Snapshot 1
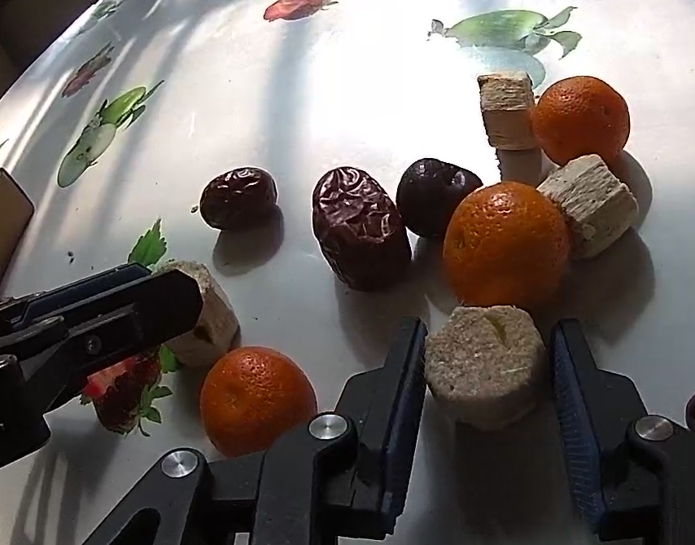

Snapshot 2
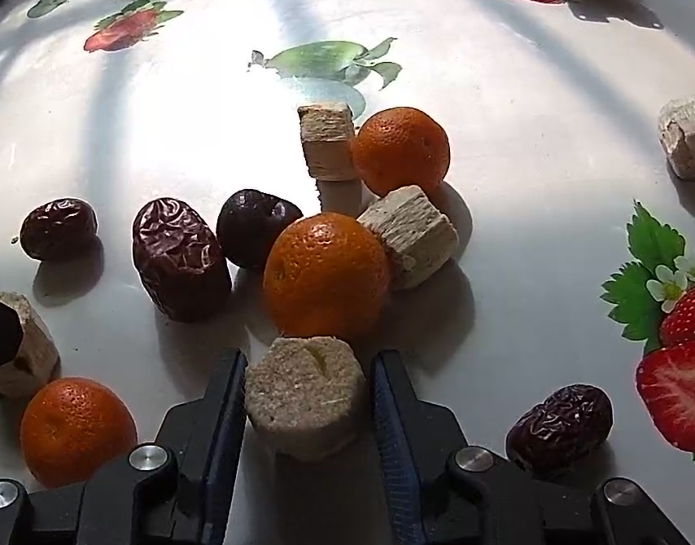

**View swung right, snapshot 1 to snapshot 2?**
yes

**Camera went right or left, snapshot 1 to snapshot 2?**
right

